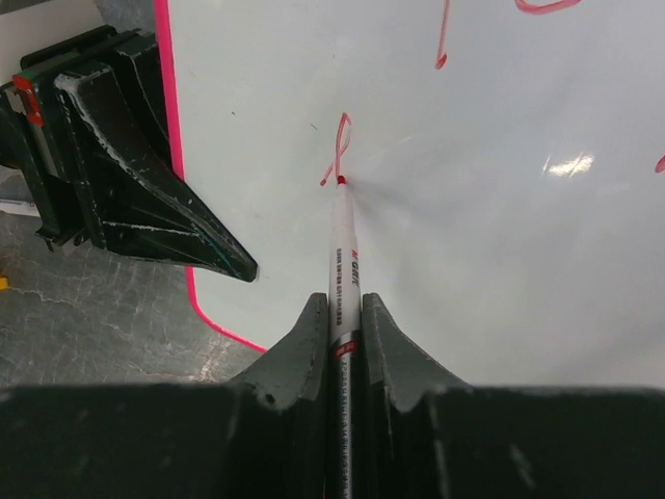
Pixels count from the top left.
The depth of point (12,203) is 34.2 cm.
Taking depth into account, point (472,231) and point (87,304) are 29.1 cm apart.
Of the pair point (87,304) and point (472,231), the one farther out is point (87,304).
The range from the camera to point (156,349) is 33.0 cm.
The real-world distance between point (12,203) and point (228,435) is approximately 38.3 cm.
